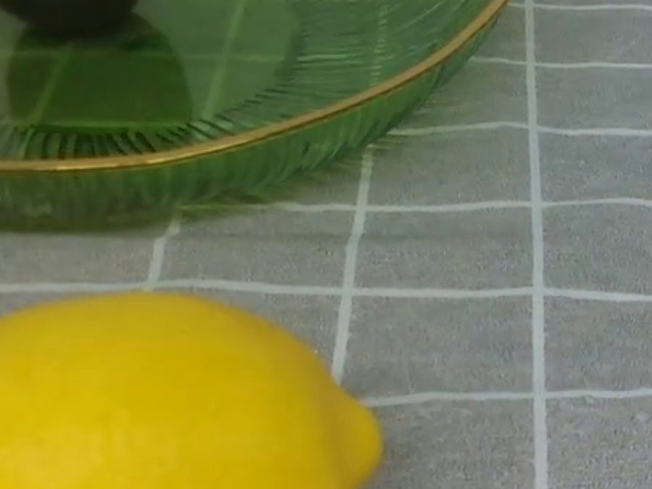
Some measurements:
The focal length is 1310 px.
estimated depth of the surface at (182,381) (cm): 22.7
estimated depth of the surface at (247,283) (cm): 33.6
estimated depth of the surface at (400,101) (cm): 35.1
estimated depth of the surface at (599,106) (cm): 39.0
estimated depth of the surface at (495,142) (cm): 37.9
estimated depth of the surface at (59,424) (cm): 22.2
